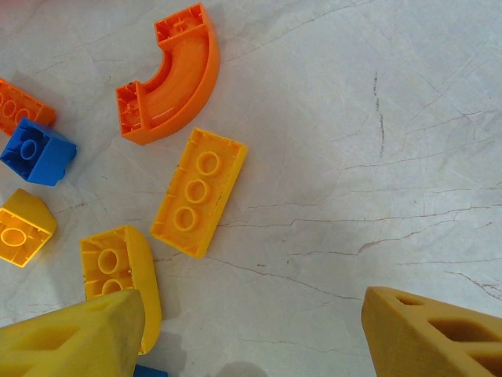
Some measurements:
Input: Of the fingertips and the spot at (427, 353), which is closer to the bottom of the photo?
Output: The spot at (427, 353)
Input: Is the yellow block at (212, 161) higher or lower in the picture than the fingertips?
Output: Higher
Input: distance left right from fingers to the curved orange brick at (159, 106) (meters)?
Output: 0.05 meters to the left
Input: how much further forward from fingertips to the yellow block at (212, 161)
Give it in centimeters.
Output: ~9 centimeters
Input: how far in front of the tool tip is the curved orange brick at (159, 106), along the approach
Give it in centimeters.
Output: ~11 centimeters
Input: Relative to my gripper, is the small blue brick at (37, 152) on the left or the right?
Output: Left
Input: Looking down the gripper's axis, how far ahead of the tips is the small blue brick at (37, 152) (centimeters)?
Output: ~11 centimeters
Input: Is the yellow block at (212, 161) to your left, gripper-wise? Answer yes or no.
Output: Yes
